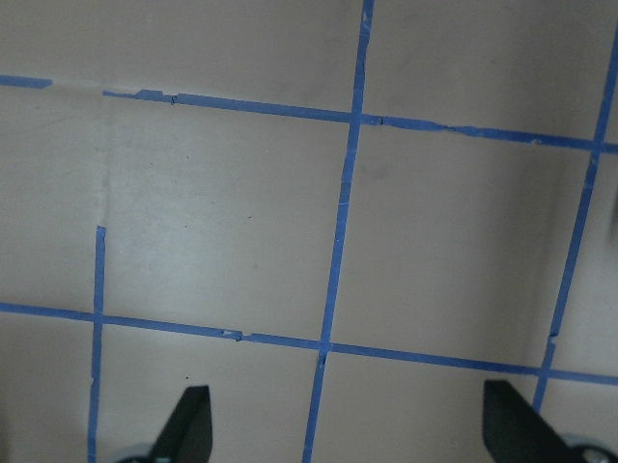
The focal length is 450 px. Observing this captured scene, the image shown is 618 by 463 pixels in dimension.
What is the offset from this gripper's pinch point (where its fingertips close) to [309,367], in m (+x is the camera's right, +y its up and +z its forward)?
(-0.013, -0.089, 0.327)

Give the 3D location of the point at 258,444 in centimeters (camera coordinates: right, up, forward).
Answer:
(-5.9, -24.0, 50.6)

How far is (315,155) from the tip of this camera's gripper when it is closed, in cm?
31.7

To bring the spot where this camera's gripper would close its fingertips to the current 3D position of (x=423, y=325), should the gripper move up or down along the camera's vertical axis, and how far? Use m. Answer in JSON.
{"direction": "down", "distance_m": 0.042}

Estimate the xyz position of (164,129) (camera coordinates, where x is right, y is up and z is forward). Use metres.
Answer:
(-0.146, 0.102, 0.447)

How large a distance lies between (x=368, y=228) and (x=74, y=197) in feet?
0.996

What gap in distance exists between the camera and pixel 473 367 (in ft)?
1.581

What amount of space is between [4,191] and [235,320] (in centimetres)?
27.4

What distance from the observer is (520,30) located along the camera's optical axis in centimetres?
42.0

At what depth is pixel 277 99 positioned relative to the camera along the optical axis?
0.439m

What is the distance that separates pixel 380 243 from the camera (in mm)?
461

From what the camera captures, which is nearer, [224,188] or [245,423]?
[224,188]

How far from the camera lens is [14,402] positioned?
0.506 meters

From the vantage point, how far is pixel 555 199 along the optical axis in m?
0.447

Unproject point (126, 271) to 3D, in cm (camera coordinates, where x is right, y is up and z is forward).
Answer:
(-19.4, -4.2, 47.5)

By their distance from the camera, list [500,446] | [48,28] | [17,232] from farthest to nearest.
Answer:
[17,232] → [48,28] → [500,446]

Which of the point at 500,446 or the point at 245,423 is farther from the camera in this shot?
the point at 245,423

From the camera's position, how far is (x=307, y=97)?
0.437 meters

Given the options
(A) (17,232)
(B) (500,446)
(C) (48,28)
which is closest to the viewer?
(B) (500,446)

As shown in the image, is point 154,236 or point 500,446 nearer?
point 500,446

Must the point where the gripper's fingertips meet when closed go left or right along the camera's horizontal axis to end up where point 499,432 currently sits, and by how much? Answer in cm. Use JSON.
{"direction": "right", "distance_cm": 4.4}

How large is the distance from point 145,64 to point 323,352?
0.345m

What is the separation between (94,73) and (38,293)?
240mm

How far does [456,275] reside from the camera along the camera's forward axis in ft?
1.524

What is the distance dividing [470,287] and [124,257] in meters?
0.363

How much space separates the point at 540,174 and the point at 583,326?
6.69 inches

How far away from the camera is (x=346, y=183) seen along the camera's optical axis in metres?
0.451
